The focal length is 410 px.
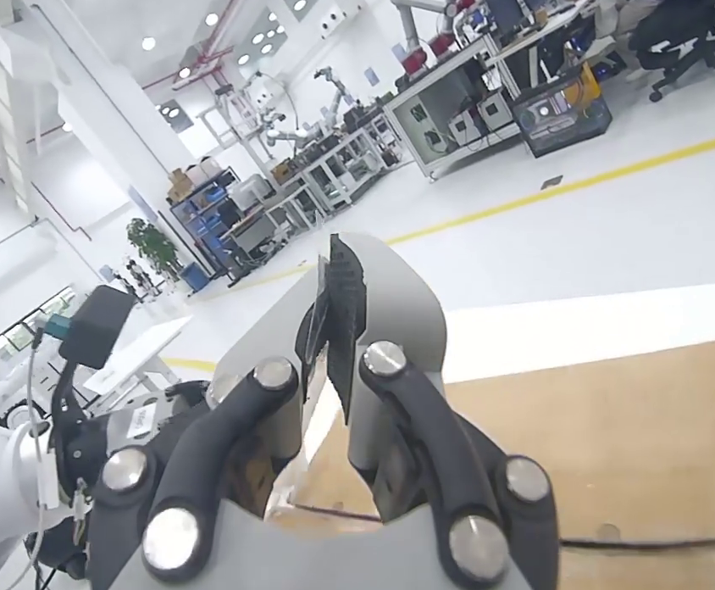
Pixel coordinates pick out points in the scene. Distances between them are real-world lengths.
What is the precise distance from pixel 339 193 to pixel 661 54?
358.6 centimetres

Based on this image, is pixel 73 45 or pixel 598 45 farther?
pixel 73 45

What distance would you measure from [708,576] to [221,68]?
25.950ft

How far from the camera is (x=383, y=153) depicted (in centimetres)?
548.9

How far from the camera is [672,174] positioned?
5.888ft

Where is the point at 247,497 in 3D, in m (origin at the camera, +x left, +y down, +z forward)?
(0.021, 0.038, 0.078)

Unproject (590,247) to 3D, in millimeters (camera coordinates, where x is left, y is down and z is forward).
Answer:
(-981, -197, 1742)

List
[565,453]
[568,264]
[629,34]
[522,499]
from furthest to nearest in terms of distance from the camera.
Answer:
[629,34] > [568,264] > [565,453] > [522,499]

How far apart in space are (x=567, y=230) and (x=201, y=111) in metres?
6.325

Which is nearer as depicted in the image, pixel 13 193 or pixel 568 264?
pixel 568 264

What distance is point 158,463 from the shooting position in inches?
2.85

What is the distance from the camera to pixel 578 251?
1.769 meters

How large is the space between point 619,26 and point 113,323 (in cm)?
368.6

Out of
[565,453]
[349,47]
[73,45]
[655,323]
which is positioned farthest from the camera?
[349,47]

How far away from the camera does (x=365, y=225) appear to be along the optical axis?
13.691 ft

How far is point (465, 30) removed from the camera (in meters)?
3.438

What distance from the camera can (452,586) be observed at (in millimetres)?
57

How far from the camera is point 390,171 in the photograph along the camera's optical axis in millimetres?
5482

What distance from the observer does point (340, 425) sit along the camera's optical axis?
14.94 inches

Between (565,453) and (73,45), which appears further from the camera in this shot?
(73,45)

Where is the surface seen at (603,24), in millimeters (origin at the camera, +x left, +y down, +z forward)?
(-1762, -1928, 2780)

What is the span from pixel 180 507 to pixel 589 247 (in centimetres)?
197.7

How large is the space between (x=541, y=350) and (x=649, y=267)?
1219 mm
